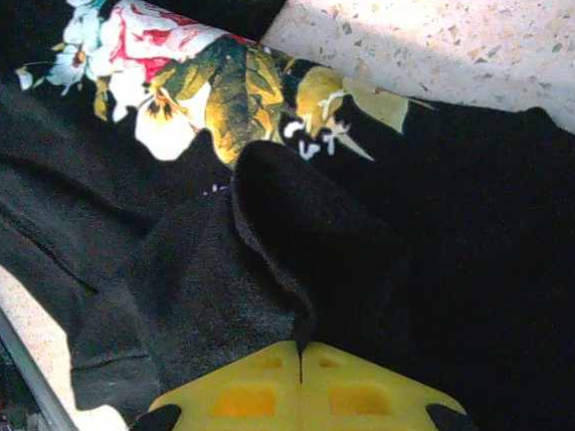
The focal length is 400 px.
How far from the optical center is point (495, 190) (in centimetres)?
10.2

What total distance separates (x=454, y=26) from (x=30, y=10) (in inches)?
7.80

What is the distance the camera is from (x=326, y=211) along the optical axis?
102 mm

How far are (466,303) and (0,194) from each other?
0.23m

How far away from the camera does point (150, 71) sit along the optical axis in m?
0.15

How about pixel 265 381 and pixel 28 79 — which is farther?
pixel 28 79

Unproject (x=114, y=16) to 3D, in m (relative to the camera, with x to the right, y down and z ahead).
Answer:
(-0.074, -0.086, 0.169)

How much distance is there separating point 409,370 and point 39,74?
0.20 meters

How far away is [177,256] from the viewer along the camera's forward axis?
0.397ft

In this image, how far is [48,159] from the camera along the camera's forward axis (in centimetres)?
18.6

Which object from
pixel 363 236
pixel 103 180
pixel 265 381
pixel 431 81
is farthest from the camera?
pixel 103 180

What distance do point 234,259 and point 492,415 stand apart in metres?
0.08

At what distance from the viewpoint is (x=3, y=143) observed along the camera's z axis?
199 mm

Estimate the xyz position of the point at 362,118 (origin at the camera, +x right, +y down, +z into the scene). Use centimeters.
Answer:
(2.1, -2.8, 11.2)

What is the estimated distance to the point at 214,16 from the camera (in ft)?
0.56

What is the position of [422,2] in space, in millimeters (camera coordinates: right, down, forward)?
(43, -68, 123)

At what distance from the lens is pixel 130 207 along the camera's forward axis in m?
0.16

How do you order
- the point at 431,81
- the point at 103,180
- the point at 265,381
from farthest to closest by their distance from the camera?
the point at 103,180 > the point at 431,81 > the point at 265,381

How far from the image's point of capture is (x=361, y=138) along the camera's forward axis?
0.11 metres

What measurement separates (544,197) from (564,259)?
1.6 cm

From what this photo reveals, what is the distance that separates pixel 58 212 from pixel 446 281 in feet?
0.56

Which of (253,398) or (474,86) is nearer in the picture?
(253,398)
